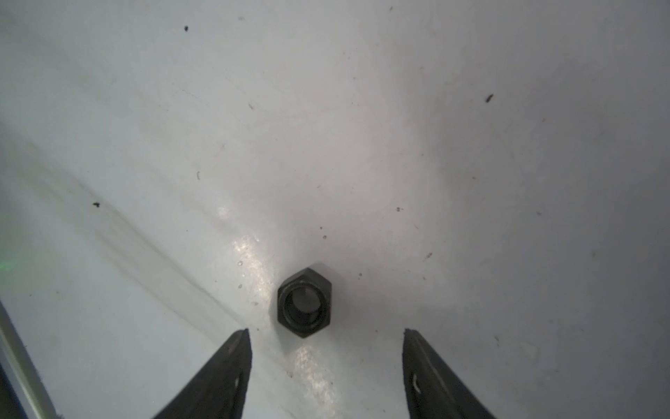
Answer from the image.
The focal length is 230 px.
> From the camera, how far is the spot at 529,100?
10.0cm
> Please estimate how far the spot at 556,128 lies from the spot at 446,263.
7.0cm
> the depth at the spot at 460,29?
10.2cm
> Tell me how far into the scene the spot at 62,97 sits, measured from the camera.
11.6cm
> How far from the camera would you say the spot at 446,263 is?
10.4cm
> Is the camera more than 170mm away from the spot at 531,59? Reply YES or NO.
NO
